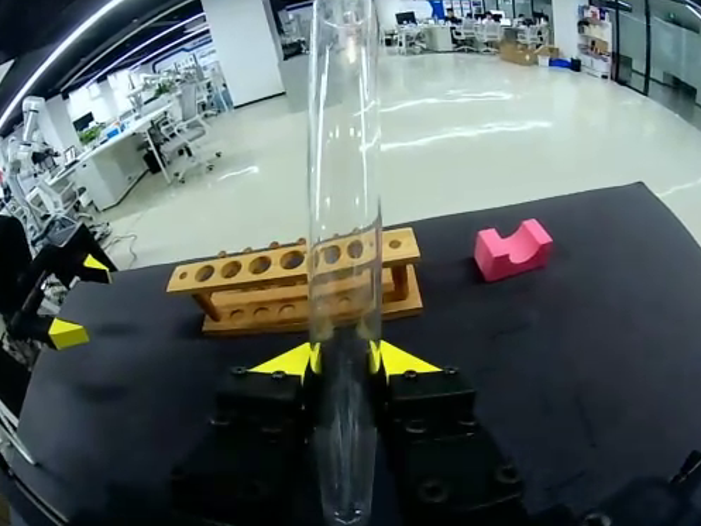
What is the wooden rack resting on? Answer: The wooden rack is on the black-covered table.
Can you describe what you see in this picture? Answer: A clear glass tube is held between yellow-tipped gripper fingers above a black-covered table with a wooden rack and a pink notched block, in a bright open office.
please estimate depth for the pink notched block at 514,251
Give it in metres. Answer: approximately 0.287m
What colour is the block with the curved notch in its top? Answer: The notched block is pink.
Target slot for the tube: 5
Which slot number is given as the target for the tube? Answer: Slot 5.
